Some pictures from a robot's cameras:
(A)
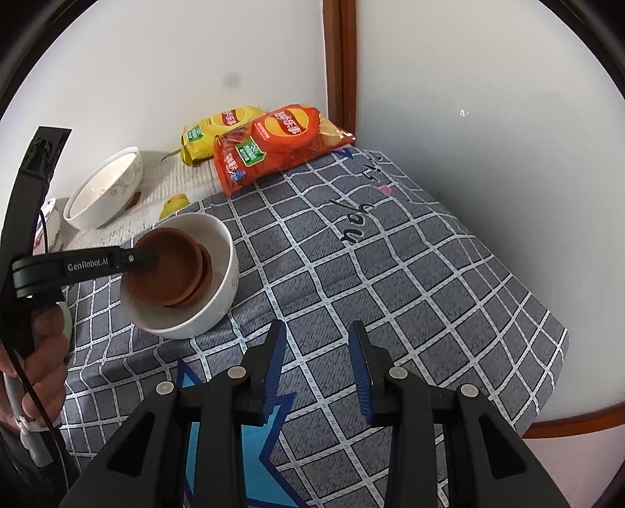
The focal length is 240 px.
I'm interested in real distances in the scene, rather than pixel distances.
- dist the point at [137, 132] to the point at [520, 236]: 73cm.
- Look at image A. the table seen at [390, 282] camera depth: 23cm.
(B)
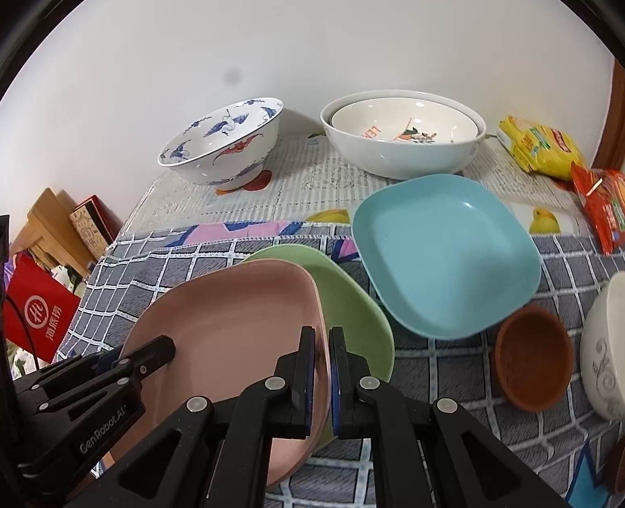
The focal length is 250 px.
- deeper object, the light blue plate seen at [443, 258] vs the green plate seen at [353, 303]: The light blue plate.
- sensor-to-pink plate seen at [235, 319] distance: 16cm.
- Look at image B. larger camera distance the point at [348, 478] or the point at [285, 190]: The point at [285, 190].
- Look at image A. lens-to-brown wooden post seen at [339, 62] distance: 40cm.
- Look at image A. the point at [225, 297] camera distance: 18cm.
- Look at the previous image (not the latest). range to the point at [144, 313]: 17cm.
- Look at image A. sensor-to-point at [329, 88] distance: 47cm.
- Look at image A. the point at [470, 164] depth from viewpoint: 30cm.
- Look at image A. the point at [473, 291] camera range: 21cm.
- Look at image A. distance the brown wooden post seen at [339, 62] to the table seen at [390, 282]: 50cm.
